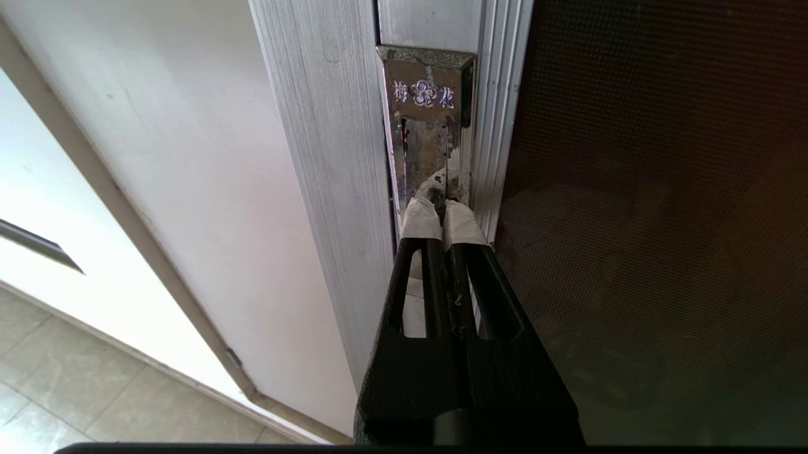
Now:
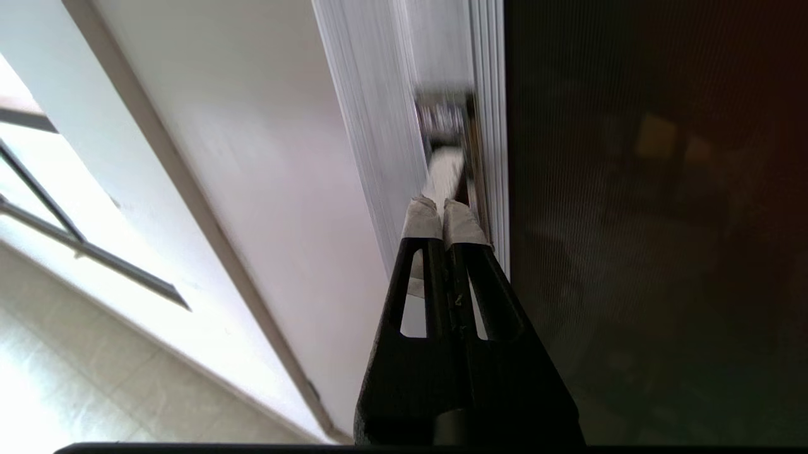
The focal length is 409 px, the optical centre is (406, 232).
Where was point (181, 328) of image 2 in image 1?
[74, 294]
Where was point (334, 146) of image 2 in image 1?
[255, 99]
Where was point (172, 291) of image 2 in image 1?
[60, 252]
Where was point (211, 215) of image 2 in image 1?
[105, 170]
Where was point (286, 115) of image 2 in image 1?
[194, 57]
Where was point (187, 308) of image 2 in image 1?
[79, 270]
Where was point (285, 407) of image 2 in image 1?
[203, 373]
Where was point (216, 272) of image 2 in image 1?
[115, 235]
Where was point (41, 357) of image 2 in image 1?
out of view
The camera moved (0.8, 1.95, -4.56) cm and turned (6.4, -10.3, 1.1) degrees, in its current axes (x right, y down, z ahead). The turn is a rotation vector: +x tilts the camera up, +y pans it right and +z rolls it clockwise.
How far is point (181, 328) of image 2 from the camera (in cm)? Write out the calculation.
Match in image 1: (74, 294)
Lens distortion: small
Without the rotation = (74, 294) rotated by (-6.4, 10.3, -1.1) degrees = (177, 337)
Parallax in y = 337 - 328 = 9 px, too small to triangulate
Estimated depth ≈ 166.6 cm
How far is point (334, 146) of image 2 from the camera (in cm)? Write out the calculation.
Match in image 1: (255, 99)
Lens distortion: small
Without the rotation = (255, 99) rotated by (-6.4, 10.3, -1.1) degrees = (335, 155)
Parallax in y = 155 - 146 = 9 px, too small to triangulate
Estimated depth ≈ 55.7 cm
